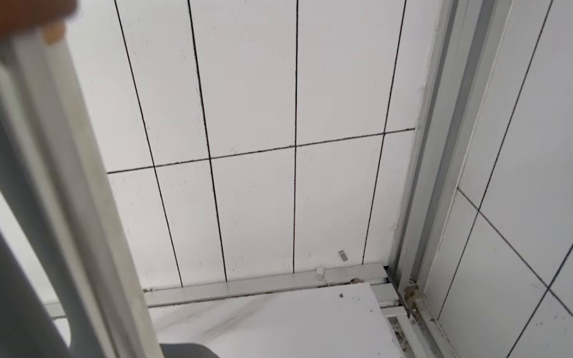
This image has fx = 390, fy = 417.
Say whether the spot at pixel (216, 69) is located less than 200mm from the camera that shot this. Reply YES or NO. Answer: NO
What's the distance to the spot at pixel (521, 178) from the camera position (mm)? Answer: Somewhere near 305mm.
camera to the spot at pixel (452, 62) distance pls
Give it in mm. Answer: Its depth is about 327mm.
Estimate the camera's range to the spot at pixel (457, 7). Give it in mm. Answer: About 313mm.
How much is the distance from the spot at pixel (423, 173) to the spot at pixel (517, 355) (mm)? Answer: 150mm or so.
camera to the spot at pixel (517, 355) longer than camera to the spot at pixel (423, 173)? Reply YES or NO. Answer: NO
